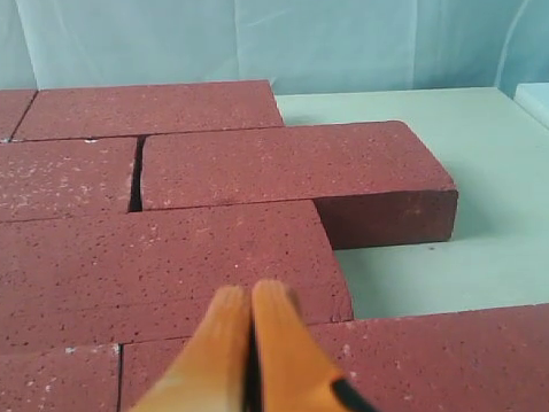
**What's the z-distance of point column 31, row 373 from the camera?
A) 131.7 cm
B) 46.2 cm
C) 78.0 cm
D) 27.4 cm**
D

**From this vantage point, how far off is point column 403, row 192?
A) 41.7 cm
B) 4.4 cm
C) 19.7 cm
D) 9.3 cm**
A

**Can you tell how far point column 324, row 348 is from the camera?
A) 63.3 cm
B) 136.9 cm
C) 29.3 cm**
C

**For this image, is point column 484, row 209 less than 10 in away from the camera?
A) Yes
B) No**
B

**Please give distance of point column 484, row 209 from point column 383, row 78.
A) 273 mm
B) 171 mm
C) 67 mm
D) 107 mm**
A

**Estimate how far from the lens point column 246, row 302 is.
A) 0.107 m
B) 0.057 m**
A

